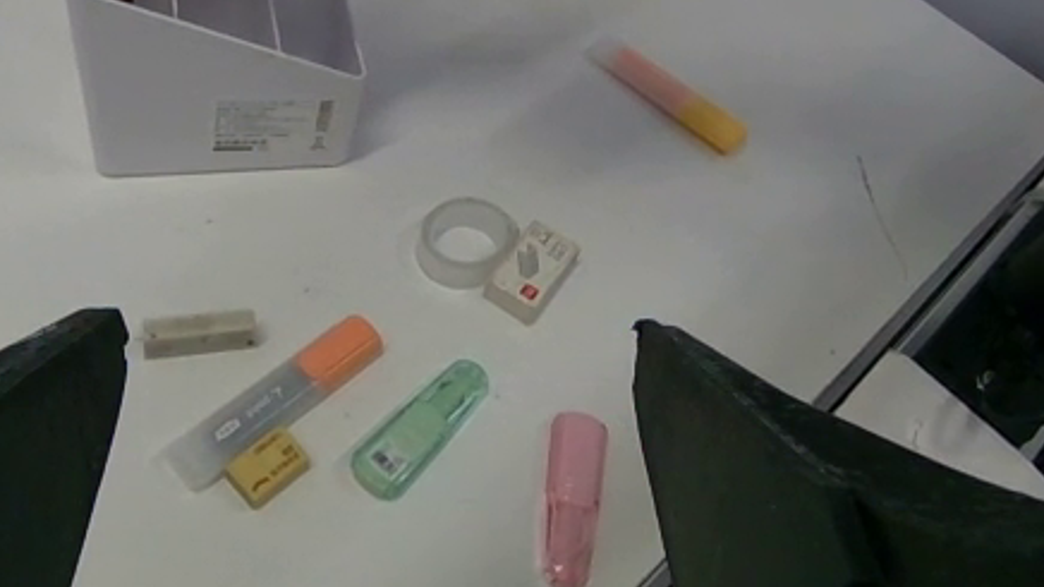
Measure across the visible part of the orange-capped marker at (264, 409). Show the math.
Actual size ≈ 11.7 cm
Endpoints: (177, 474), (374, 329)
Apparent size = √((374 - 177)² + (474 - 329)²) = 245 px
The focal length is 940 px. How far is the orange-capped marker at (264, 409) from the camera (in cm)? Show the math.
Distance = focal length × actual size / apparent size = 940 × 11.7 / 245 = 44.9 cm
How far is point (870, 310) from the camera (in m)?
0.558
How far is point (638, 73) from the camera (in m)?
0.635
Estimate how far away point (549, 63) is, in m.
0.636
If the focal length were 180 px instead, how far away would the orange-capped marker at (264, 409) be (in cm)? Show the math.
Distance = focal length × actual size / apparent size = 180 × 11.7 / 245 = 8.6 cm
